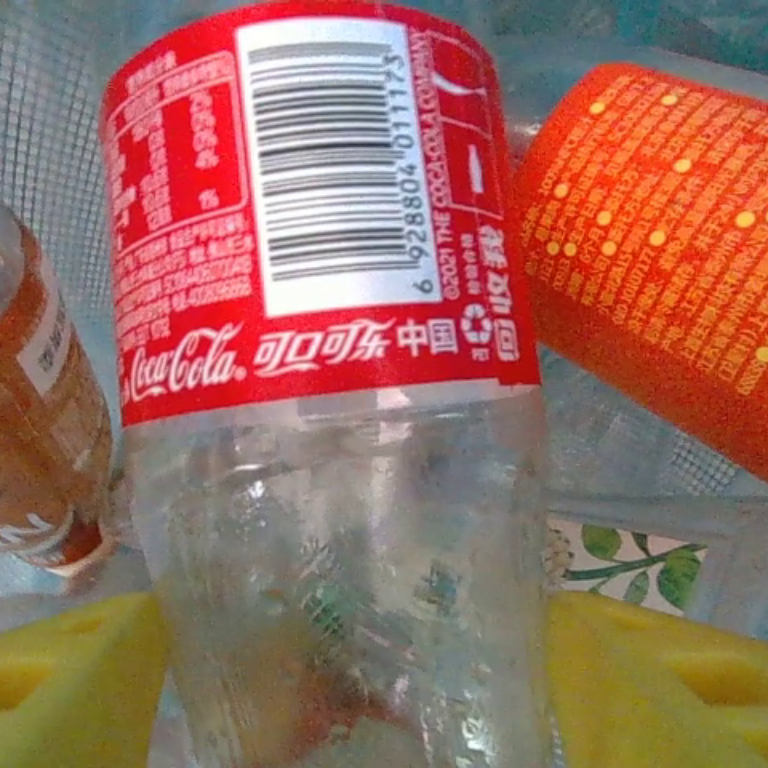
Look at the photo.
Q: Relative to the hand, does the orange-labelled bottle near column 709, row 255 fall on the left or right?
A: Right.
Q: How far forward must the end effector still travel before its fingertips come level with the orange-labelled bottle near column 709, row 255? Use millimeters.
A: Roughly 20 mm.
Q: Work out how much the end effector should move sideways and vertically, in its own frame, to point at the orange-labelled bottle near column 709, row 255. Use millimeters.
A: 51 mm right; 50 mm up.
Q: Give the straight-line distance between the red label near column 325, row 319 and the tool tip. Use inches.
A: Roughly 1.9 in.
